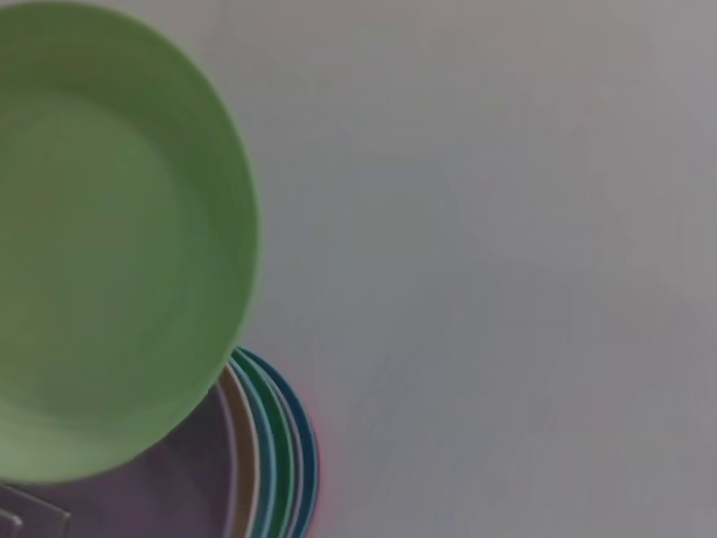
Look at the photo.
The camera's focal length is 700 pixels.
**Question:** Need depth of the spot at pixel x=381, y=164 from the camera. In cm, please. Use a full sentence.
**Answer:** From the lens, the spot at pixel x=381, y=164 is about 56.7 cm away.

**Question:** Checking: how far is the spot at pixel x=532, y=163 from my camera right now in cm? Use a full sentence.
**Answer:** The z-distance from the camera to the spot at pixel x=532, y=163 is 53.2 cm.

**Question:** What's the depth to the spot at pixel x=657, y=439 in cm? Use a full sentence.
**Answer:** The camera's distance to the spot at pixel x=657, y=439 comes out to 46.9 cm.

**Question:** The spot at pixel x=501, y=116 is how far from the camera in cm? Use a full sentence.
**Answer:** Measured from the camera, the spot at pixel x=501, y=116 is 54.7 cm away.

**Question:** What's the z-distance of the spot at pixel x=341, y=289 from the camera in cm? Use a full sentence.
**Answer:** The camera's distance to the spot at pixel x=341, y=289 comes out to 55.3 cm.

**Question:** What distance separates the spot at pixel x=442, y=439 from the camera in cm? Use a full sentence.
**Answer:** Judging by eye, the spot at pixel x=442, y=439 is 50.8 cm from the camera.

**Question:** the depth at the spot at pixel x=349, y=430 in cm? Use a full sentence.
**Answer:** Relative to the camera, the spot at pixel x=349, y=430 sits at a depth of 52.7 cm.

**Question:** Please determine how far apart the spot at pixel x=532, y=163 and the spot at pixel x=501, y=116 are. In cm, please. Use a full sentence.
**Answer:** Taking depth into account, the spot at pixel x=532, y=163 and the spot at pixel x=501, y=116 are 4.6 cm apart.

